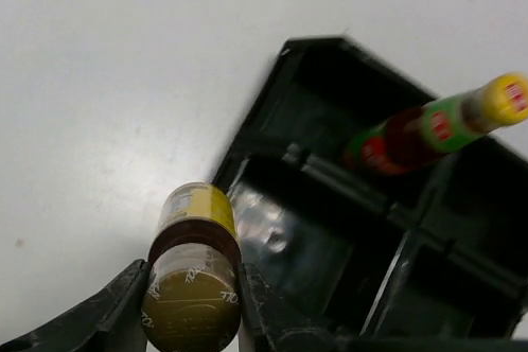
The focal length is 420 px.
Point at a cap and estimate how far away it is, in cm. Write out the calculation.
Pixel: (510, 95)
Edges: (497, 77), (519, 121)
Apparent size = √((519 - 497)² + (121 - 77)²) = 49 px
Physical size ≈ 3.2 cm
Distance from the camera = focal length · physical size / apparent size = 420 · 3.2 / 49 = 27.4 cm
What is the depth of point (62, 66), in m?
0.400
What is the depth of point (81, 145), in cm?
39.8
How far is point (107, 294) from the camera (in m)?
0.109
